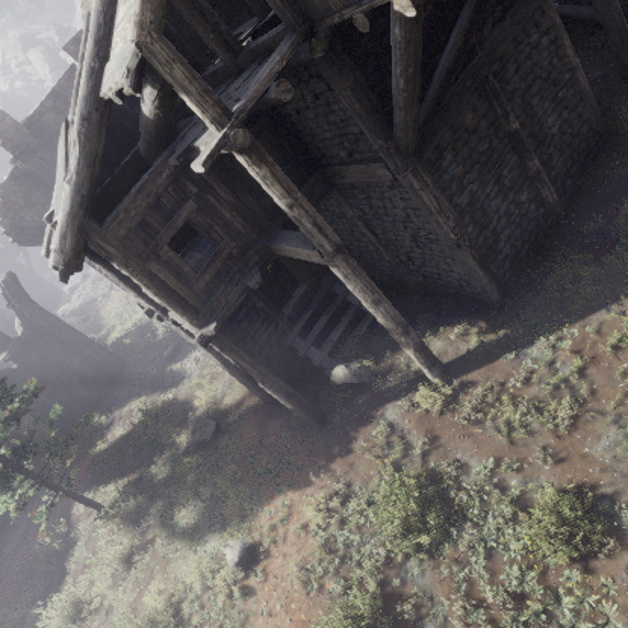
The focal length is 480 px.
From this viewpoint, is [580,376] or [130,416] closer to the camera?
[580,376]

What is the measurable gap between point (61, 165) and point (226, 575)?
10757 millimetres

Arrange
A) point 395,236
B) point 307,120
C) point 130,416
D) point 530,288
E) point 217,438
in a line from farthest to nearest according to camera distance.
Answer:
point 130,416, point 217,438, point 395,236, point 530,288, point 307,120

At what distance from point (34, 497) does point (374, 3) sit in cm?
2403

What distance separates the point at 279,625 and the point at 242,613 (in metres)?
1.16

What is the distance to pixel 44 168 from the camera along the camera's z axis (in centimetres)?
2147

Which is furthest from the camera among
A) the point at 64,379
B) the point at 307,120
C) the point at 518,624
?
the point at 64,379

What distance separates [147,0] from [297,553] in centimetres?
1071

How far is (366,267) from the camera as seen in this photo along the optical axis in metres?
15.0

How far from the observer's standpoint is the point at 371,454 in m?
11.3

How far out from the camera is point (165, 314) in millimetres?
12320

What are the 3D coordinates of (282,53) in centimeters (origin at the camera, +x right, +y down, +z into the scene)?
(-51, -409, 759)

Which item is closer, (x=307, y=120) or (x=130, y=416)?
(x=307, y=120)

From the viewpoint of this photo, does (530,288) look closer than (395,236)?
Yes

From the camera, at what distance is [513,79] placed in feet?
33.9

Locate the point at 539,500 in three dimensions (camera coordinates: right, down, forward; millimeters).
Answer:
(3735, 3090, 8150)

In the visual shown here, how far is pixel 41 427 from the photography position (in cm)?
2744

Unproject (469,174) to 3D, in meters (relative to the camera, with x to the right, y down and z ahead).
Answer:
(3.22, -2.90, 10.16)

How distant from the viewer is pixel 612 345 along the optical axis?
358 inches

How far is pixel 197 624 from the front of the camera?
1122 cm

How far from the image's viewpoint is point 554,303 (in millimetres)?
10530

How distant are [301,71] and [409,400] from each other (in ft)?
24.4

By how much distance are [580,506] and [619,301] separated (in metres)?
4.11
